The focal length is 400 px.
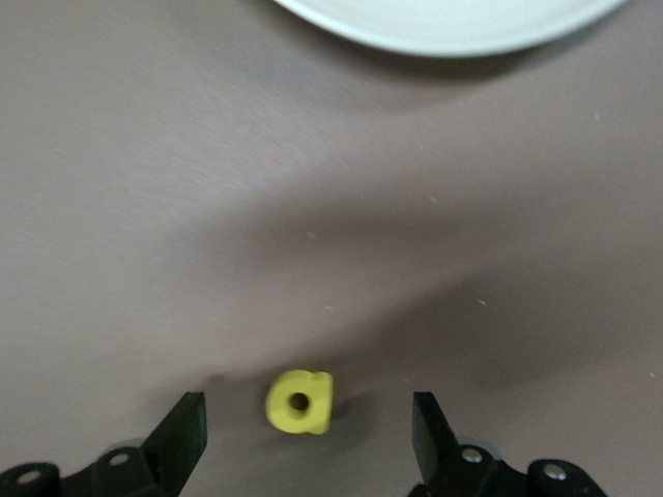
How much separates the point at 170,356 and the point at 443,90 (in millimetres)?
151

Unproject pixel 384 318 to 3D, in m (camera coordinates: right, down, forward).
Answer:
(0.021, 0.027, 0.165)

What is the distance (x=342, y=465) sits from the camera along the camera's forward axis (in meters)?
0.17

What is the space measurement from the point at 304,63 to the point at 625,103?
0.415ft

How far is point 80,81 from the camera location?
0.14m

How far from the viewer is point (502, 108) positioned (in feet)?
0.51

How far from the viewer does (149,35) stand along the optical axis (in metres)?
0.14

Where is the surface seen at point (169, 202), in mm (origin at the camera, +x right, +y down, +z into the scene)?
(-63, -19, 154)

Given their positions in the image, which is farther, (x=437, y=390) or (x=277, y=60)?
(x=437, y=390)

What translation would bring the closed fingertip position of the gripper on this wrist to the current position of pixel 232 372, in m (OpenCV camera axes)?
(-0.032, -0.013, 0.001)

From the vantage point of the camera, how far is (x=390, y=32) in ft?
0.44

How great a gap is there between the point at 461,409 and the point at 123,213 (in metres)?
0.16

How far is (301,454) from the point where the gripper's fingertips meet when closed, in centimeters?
2.7

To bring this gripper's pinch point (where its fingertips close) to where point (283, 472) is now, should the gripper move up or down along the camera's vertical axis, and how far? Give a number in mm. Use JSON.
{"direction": "down", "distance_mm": 33}

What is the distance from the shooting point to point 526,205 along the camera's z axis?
0.16 m

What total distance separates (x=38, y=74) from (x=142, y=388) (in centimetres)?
12.6

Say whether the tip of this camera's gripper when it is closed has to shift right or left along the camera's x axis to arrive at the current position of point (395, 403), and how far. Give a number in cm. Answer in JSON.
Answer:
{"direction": "right", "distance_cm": 3.6}

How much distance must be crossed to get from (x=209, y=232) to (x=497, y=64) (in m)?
0.13

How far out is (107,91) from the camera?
0.480 feet

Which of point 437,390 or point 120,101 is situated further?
point 437,390

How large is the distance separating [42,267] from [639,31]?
24.7 cm

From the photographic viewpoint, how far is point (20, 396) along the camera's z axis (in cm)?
16.2

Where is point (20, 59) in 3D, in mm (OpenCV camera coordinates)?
(-113, -69, 143)

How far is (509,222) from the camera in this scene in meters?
0.16
